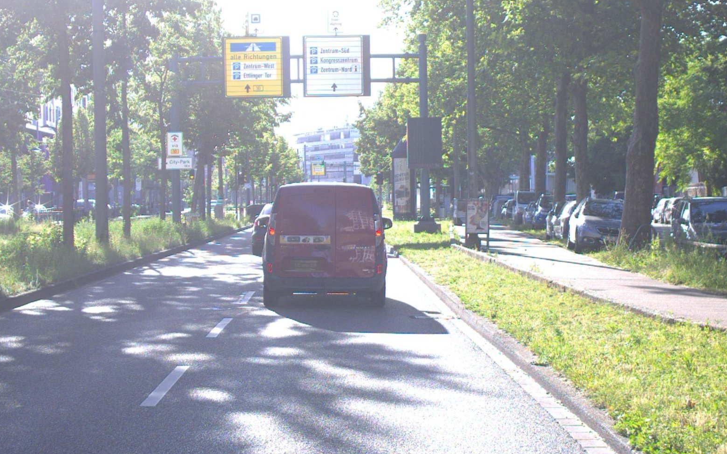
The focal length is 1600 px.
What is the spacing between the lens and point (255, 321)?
20036mm

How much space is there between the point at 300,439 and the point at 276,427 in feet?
1.78

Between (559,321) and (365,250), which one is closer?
(559,321)

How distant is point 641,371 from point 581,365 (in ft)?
2.62

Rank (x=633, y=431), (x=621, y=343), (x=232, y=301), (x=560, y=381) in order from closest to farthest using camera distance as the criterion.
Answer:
(x=633, y=431)
(x=560, y=381)
(x=621, y=343)
(x=232, y=301)

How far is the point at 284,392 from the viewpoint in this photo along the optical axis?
496 inches

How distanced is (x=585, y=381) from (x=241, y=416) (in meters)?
2.80

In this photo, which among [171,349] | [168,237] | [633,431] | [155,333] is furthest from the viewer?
[168,237]

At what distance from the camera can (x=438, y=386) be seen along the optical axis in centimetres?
1311

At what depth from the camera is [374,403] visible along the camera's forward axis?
39.3 ft

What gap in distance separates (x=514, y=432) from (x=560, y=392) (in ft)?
6.62

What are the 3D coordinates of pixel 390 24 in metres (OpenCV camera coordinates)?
(1.22, -8.90, 70.61)

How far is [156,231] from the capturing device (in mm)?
45085

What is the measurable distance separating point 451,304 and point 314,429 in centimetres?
1354

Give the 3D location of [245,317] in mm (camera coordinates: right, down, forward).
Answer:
(-1541, 1182, 20860)

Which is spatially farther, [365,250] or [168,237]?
[168,237]

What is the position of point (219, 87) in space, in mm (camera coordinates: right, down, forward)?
(-5605, -5372, 61792)

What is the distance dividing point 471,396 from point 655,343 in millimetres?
2453

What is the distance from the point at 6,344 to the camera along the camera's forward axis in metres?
16.9

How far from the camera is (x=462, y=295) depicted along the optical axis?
2389 centimetres

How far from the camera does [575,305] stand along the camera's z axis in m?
20.1

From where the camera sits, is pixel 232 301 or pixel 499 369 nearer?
pixel 499 369

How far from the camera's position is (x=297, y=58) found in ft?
195
